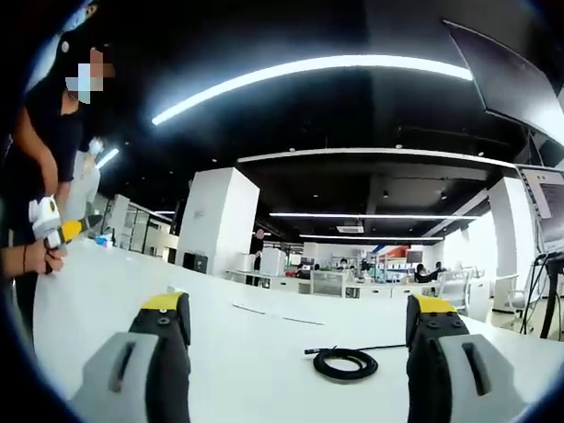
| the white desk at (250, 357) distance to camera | 227 millimeters |
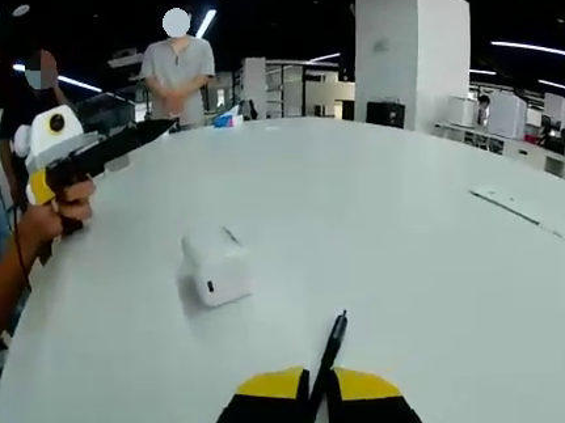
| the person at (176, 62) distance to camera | 1501 millimeters |
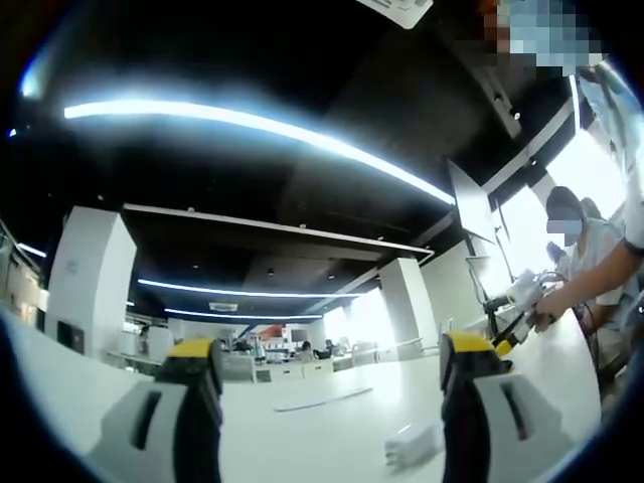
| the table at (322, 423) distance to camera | 287 millimeters |
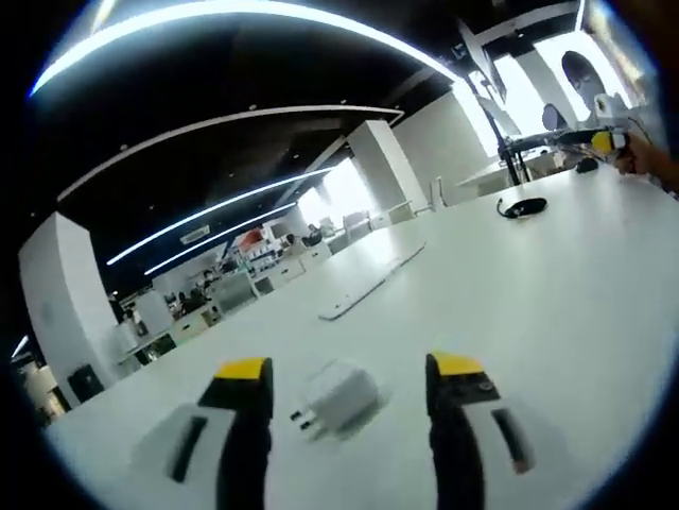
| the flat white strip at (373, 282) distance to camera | 421 millimeters |
